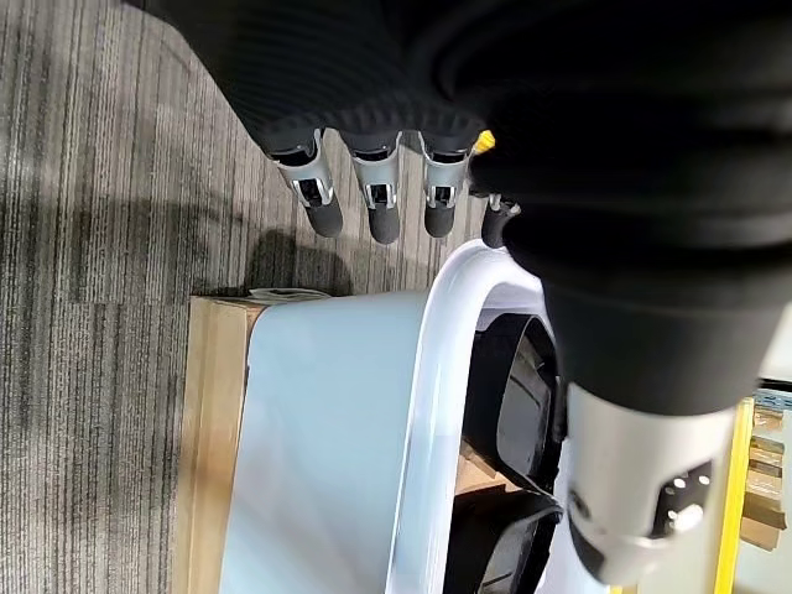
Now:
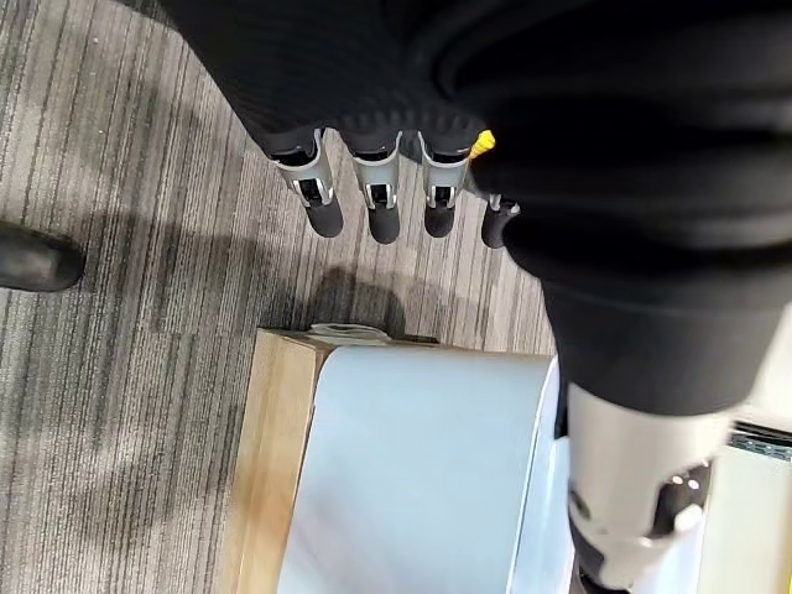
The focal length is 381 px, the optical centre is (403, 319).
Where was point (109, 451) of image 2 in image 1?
[40, 427]
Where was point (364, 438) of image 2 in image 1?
[293, 388]
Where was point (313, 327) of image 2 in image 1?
[252, 292]
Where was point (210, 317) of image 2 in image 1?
[136, 285]
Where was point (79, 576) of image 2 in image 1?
[23, 553]
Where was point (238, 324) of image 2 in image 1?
[168, 292]
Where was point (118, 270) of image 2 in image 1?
[26, 238]
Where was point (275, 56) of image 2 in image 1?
on the gripper
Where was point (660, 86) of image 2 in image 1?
on the gripper
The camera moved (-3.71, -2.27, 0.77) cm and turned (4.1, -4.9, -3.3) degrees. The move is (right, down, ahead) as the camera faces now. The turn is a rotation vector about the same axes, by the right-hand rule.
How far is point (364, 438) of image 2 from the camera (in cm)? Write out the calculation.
Same point in image 1: (293, 388)
Lens distortion: small
Corrected for the turn = (293, 388) rotated by (-4.1, 4.9, 3.3) degrees = (322, 409)
Parallax in x = 322 - 364 = -42 px
Pixels from centre = 322 - 403 = -81 px
Depth = (focal length * move right - pixels from centre * move ahead) / parallax = (381 * (-3.71) - (-81) * 0.77) / (-42) = (-1413.51 - (-62.37)) / (-42) = -1351.14 / (-42) = 32.2 cm
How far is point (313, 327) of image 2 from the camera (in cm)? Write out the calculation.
Same point in image 1: (252, 292)
Lens distortion: small
Corrected for the turn = (252, 292) rotated by (-4.1, 4.9, 3.3) degrees = (290, 312)
Parallax in x = 290 - 313 = -23 px
Pixels from centre = 290 - 403 = -113 px
Depth = (focal length * move right - pixels from centre * move ahead) / parallax = (381 * (-3.71) - (-113) * 0.77) / (-23) = (-1413.51 - (-87.01)) / (-23) = -1326.5 / (-23) = 57.7 cm
